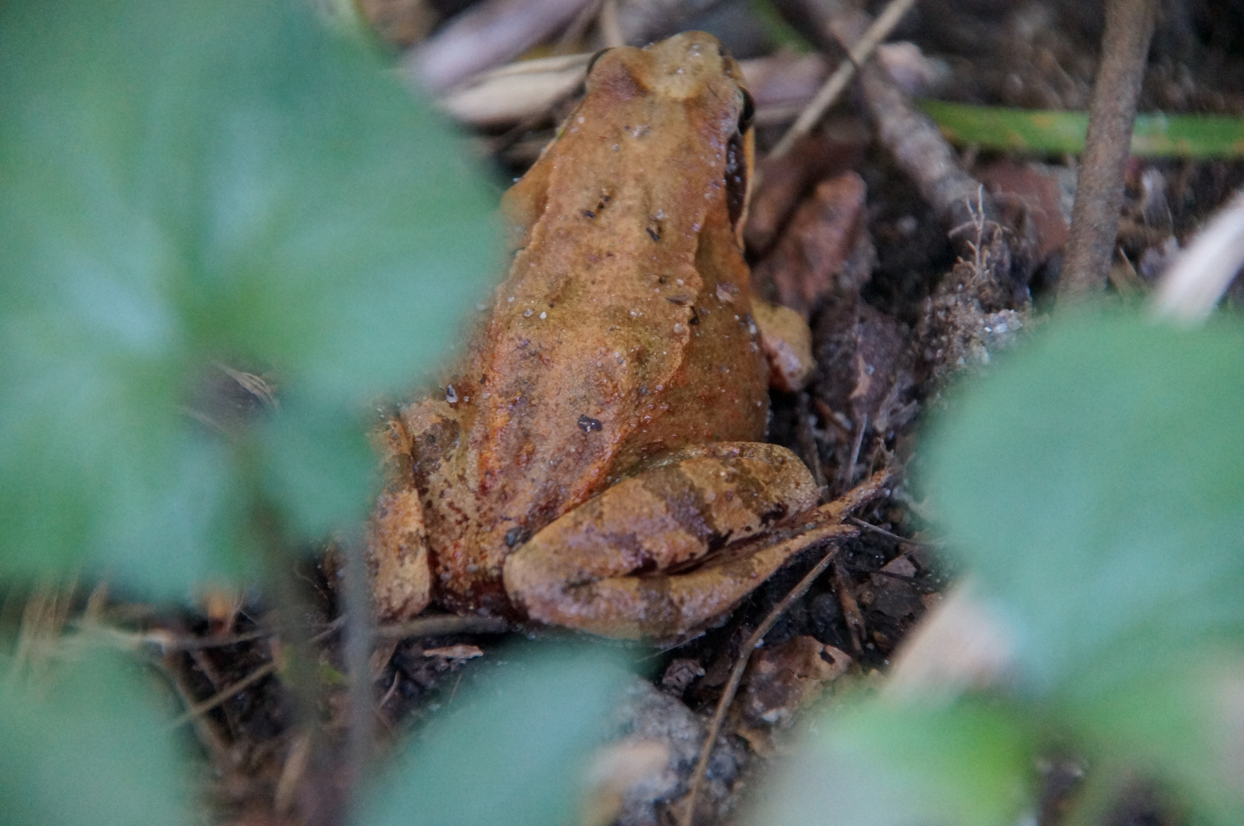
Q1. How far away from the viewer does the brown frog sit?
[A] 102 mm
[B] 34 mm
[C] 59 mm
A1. A

